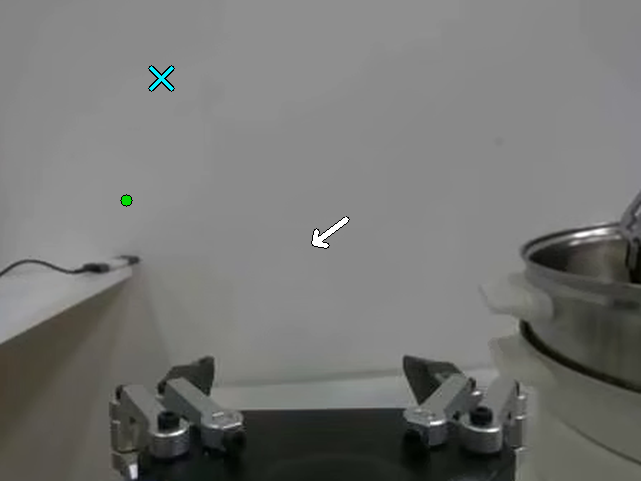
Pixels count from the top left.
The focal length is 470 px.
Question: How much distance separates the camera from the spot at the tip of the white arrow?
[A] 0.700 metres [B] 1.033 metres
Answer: A

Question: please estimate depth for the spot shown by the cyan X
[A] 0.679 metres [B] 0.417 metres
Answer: A

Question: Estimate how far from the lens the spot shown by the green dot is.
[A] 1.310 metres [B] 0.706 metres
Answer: B

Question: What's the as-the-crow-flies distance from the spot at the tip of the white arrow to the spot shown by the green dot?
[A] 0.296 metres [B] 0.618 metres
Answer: A

